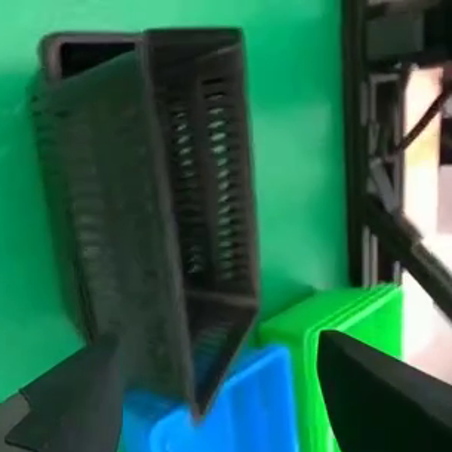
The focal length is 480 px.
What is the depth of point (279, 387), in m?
0.327
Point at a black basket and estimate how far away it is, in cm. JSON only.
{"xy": [143, 131], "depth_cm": 17.1}
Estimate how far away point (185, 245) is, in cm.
30.5
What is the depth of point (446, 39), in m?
0.339
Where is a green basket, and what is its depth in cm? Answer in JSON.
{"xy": [359, 311], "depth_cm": 35.7}
